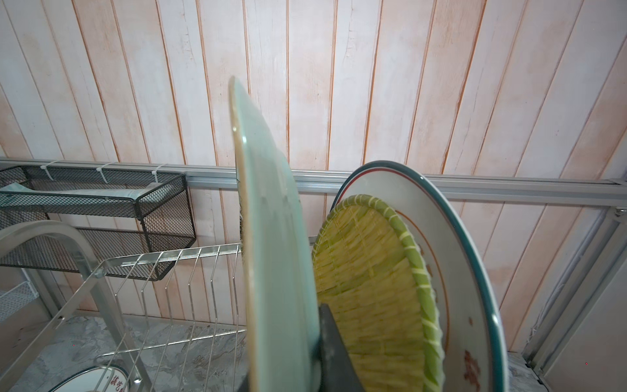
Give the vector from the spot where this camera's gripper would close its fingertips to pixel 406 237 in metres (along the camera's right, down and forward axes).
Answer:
(0.064, -0.026, 0.033)

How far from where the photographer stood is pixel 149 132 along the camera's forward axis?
0.422 meters

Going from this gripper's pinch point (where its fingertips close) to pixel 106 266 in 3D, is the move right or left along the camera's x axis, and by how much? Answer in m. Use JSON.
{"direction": "left", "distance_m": 0.224}

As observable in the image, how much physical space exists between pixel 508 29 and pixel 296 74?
312 millimetres

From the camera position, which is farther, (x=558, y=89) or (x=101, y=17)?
(x=101, y=17)

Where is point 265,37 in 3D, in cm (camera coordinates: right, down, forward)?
(-5.3, -23.4, 35.2)

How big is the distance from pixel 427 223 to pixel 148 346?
63.9cm

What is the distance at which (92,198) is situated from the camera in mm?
299

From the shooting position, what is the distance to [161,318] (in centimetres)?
56.9

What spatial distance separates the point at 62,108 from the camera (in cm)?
41.6

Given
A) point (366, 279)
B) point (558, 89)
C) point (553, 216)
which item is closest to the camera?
point (366, 279)

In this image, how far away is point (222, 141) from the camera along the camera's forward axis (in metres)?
0.418

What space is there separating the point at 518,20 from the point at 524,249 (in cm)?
37.6

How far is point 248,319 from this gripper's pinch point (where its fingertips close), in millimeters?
49

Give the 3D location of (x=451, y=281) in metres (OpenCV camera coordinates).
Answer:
(0.078, 0.042, 0.111)

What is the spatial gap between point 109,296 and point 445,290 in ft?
1.127

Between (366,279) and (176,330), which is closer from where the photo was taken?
(366,279)

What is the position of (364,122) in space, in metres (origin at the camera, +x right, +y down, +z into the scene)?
(0.115, -0.115, 0.381)

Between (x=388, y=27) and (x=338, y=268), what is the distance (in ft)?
1.111

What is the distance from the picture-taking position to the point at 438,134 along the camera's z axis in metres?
0.375

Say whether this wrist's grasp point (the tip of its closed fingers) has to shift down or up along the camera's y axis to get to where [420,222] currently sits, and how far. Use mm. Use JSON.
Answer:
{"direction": "up", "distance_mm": 33}

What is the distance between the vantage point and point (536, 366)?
18.95 inches

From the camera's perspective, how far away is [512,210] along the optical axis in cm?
40.2

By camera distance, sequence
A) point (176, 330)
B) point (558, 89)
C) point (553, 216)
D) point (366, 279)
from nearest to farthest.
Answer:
point (366, 279)
point (558, 89)
point (553, 216)
point (176, 330)

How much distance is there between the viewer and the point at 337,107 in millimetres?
378

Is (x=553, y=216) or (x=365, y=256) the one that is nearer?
(x=365, y=256)

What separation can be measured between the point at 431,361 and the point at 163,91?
1.597 ft
